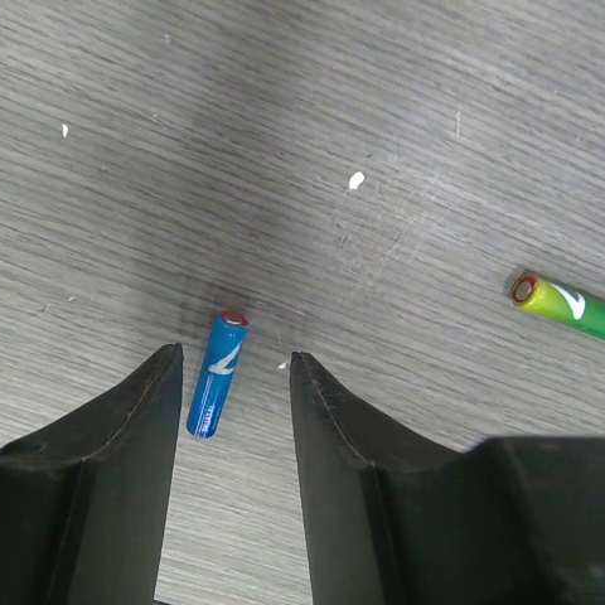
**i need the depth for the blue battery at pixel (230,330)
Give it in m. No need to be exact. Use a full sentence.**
The distance between the lens and the blue battery at pixel (230,330) is 0.15 meters.

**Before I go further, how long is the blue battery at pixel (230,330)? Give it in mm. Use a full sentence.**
Judging from the image, the blue battery at pixel (230,330) is about 43 millimeters long.

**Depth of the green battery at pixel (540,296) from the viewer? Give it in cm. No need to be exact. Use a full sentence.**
The camera is separated from the green battery at pixel (540,296) by 14 centimeters.

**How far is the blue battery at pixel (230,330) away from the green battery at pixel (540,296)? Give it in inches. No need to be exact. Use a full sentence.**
The estimated distance from the green battery at pixel (540,296) to the blue battery at pixel (230,330) is 3 inches.

